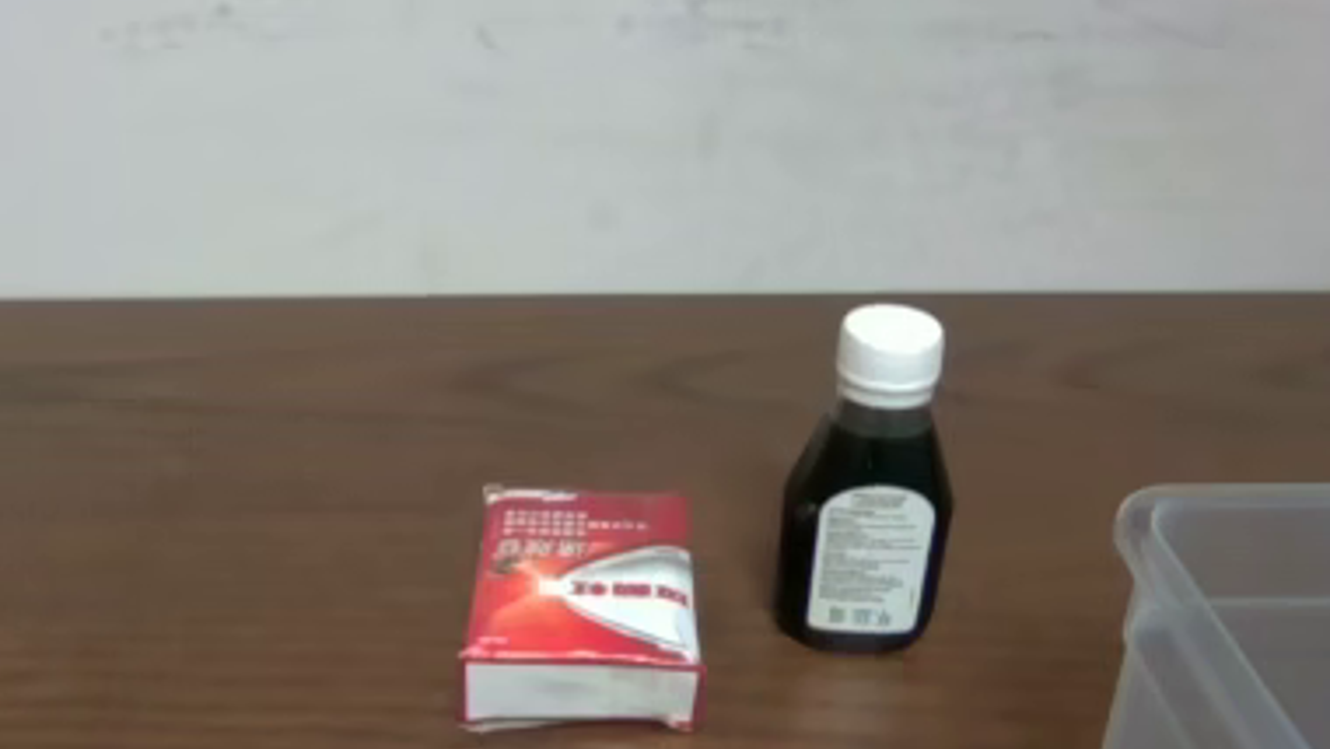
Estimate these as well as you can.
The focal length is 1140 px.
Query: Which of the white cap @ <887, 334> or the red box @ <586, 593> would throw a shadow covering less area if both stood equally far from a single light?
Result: The white cap.
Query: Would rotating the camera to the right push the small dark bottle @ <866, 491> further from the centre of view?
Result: No.
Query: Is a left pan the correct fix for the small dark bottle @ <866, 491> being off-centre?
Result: No.
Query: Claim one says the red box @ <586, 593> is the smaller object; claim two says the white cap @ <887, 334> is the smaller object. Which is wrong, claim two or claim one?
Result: Claim one.
